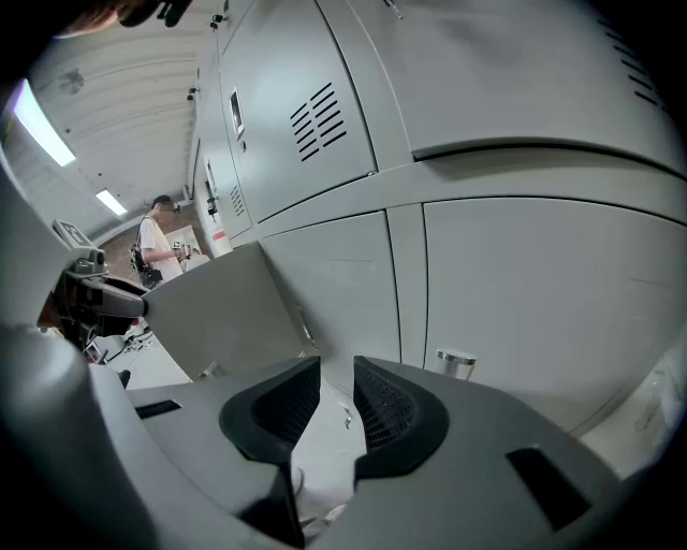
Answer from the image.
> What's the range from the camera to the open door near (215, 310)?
About 27.0 centimeters
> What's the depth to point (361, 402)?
About 9.3 centimeters
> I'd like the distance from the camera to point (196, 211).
About 323.0 centimeters
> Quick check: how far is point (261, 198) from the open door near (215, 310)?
About 23.2 centimeters
